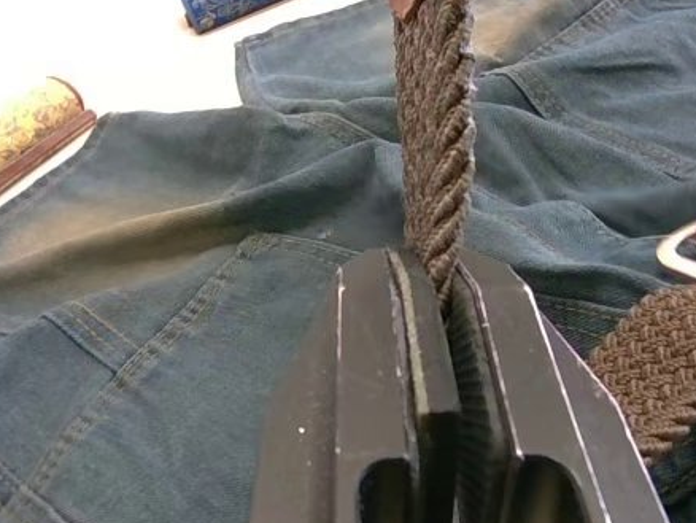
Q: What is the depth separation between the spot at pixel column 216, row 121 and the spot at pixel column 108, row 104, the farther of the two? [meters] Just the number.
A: 0.15
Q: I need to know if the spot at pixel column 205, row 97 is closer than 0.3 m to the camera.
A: Nope
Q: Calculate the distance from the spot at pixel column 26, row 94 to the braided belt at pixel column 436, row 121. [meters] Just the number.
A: 0.47
